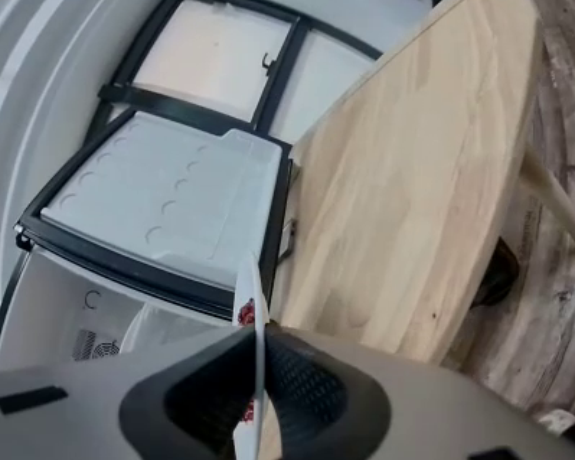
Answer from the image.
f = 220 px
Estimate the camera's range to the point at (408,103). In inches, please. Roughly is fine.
Around 8 inches.
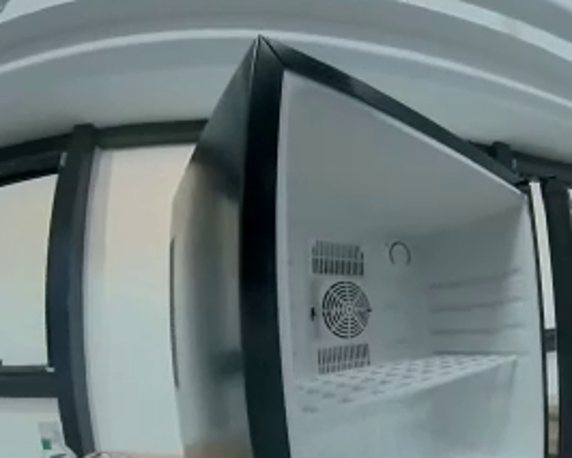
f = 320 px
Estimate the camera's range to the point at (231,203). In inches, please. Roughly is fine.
Around 8 inches.
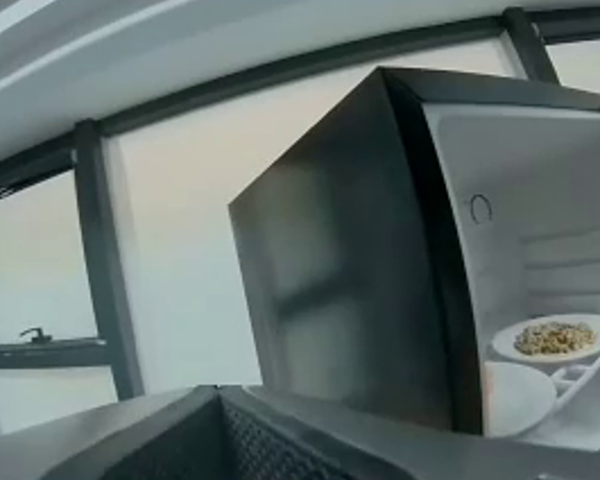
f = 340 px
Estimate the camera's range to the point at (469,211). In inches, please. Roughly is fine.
Around 19 inches.
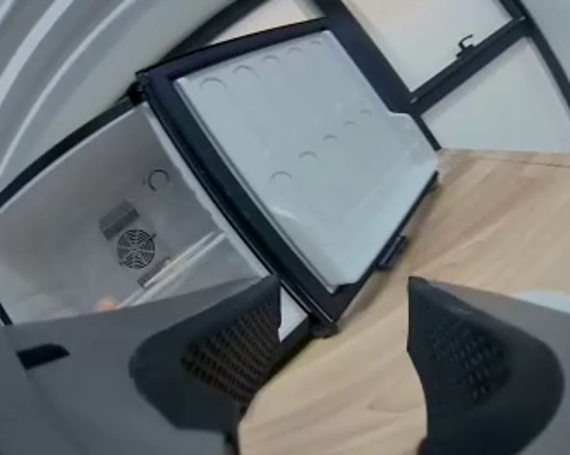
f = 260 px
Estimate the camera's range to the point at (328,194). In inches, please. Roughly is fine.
Around 16 inches.
